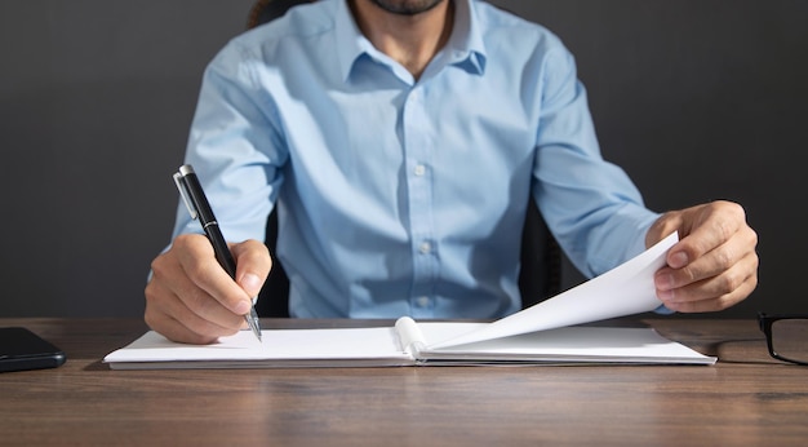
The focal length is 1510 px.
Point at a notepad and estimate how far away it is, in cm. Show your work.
Position in the image: (461, 337)
Edge pixels: (110, 363), (714, 358)
Size in pixels = sqrt((714 - 110)**2 + (363 - 358)**2) = 604 px
True size ~ 41.3 cm
Depth = focal length * true size / size in pixels = 1510 * 41.3 / 604 = 103.2 cm
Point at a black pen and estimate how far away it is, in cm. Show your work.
Position in the image: (211, 229)
Edge pixels: (180, 167), (260, 340)
Size in pixels = sqrt((260 - 180)**2 + (340 - 167)**2) = 191 px
True size ~ 13.6 cm
Depth = focal length * true size / size in pixels = 1510 * 13.6 / 191 = 107.5 cm
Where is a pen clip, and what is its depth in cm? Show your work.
Position in the image: (185, 194)
Edge pixels: (177, 172), (195, 217)
Size in pixels = sqrt((195 - 177)**2 + (217 - 172)**2) = 48 px
True size ~ 3.5 cm
Depth = focal length * true size / size in pixels = 1510 * 3.5 / 48 = 110.1 cm
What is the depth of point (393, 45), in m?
1.476
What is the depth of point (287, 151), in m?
1.467
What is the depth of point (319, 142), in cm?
144.4
